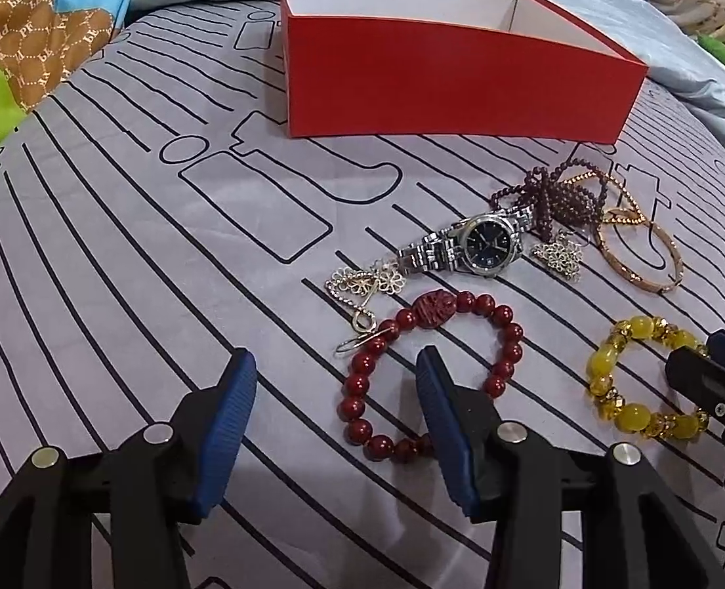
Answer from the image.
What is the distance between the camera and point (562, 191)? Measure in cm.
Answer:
17.6 cm
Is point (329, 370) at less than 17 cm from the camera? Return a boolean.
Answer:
true
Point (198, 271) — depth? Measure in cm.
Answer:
14.5 cm
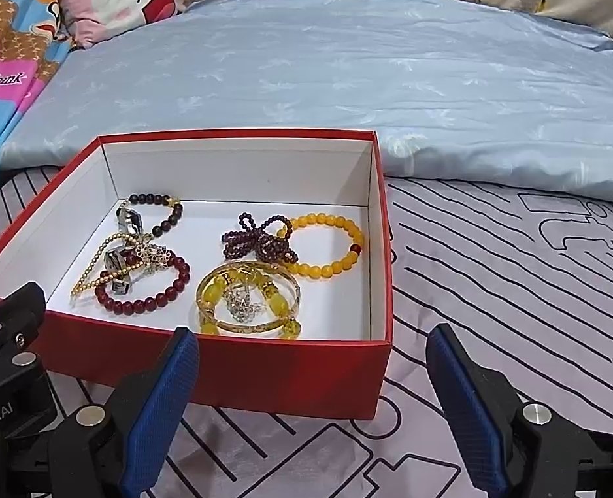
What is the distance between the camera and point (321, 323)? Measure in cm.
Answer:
23.5 cm
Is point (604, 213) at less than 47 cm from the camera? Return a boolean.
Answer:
true
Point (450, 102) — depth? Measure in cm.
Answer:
40.5 cm
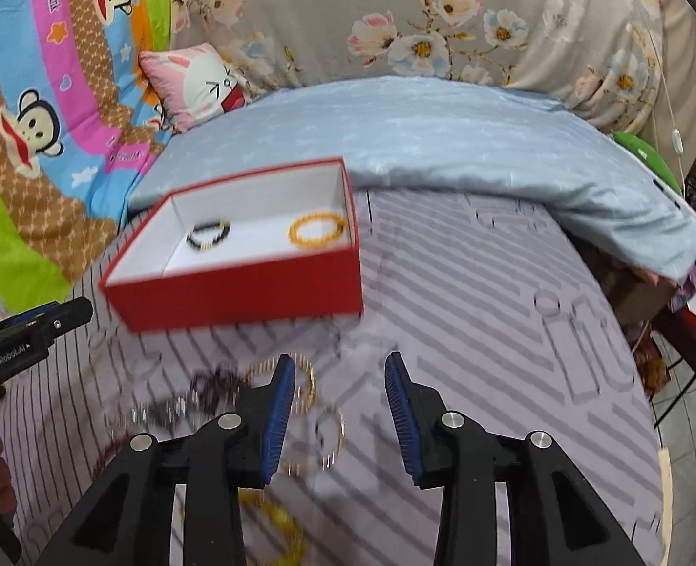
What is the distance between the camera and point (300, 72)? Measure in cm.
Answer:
93.3 cm
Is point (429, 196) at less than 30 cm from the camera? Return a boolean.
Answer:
false
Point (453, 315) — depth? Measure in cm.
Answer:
22.9 cm
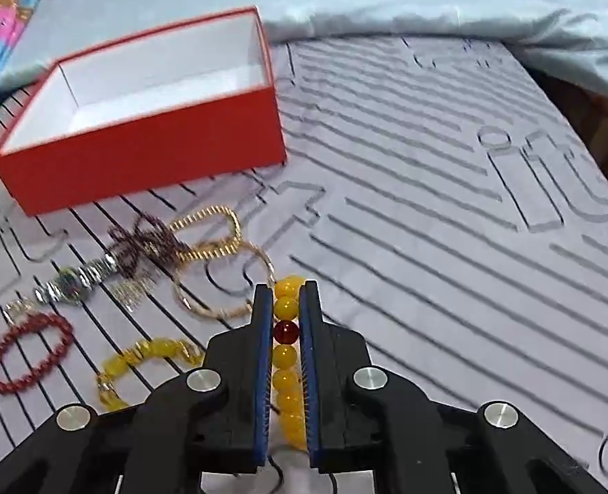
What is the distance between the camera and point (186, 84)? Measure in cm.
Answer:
40.9 cm
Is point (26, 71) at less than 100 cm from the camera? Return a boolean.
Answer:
true
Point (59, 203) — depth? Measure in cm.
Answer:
30.0 cm
